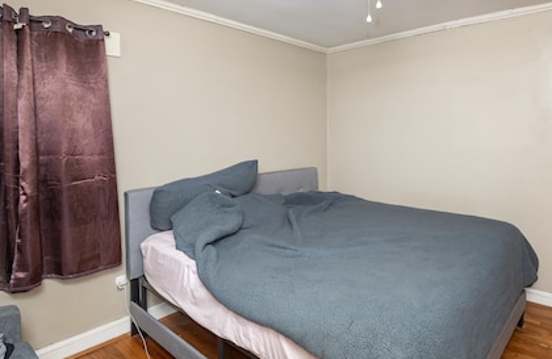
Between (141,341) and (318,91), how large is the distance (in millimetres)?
3086

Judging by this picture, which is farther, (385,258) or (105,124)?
(105,124)

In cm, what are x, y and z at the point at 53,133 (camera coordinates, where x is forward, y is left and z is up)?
(236, 140, 31)

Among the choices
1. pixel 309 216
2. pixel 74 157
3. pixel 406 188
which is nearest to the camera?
pixel 74 157

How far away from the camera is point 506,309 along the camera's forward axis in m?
1.92

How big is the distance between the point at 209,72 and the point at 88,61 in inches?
39.3

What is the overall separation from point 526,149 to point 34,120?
3692mm

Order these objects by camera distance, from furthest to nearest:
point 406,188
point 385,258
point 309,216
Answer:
point 406,188, point 309,216, point 385,258

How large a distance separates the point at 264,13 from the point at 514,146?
2518mm

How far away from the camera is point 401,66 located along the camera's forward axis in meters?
3.50

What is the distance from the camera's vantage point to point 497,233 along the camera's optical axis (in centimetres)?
226

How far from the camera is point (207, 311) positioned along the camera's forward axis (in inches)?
79.8

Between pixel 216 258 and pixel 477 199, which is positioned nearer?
pixel 216 258

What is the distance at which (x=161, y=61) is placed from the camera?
2859mm

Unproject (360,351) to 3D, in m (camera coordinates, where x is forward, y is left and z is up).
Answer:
(1.27, -0.31, -0.61)

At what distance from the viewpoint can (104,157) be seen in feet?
8.37

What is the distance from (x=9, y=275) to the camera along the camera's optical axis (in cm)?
233

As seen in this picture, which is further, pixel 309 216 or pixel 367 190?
pixel 367 190

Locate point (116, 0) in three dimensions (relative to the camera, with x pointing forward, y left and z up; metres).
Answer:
(2.59, 1.16, 1.33)

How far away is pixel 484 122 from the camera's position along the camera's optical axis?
298cm

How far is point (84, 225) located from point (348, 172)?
2.77 meters

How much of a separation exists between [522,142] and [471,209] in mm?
765

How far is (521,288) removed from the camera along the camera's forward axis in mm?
2249
